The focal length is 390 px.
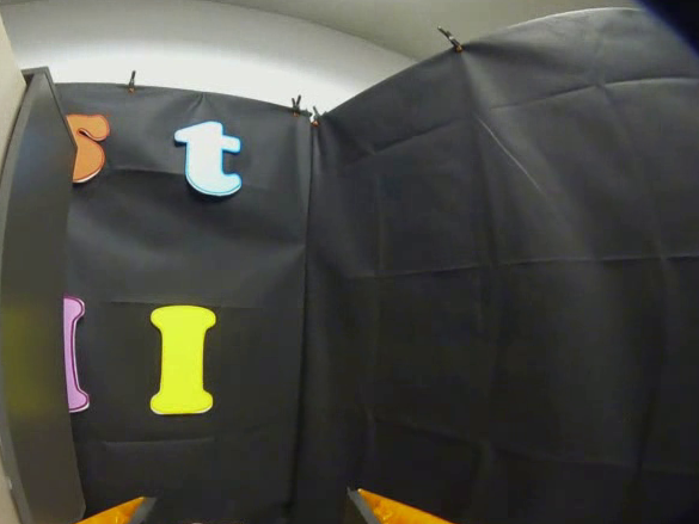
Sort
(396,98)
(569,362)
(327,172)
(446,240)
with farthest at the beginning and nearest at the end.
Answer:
1. (327,172)
2. (396,98)
3. (446,240)
4. (569,362)

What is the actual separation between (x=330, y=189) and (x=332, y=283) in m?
0.286

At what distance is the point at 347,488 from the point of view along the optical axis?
2.422 ft

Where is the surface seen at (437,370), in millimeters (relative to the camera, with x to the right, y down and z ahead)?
(169, 214, 664)

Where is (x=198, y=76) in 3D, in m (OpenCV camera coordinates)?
(-0.393, -0.656, 0.973)

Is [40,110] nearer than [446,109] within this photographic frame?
Yes

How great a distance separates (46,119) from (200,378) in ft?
2.272

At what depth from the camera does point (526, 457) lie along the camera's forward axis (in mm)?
491

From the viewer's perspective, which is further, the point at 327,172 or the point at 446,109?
the point at 327,172

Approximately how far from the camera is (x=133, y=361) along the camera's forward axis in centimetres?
70.3

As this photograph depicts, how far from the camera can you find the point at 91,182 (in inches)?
27.75

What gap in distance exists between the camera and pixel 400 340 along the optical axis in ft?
2.434

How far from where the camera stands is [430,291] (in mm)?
715

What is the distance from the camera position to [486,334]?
61.0cm

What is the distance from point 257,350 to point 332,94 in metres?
1.004

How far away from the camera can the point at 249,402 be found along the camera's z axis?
2.767ft

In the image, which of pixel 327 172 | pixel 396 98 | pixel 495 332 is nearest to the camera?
pixel 495 332

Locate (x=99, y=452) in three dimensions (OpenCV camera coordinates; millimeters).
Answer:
(-535, 474, 609)

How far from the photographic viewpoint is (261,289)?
91.4 centimetres

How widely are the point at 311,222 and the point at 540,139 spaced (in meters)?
0.647

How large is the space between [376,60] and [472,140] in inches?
42.25

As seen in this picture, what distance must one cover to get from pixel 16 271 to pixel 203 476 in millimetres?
744

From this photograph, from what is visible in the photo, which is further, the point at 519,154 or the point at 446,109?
the point at 446,109
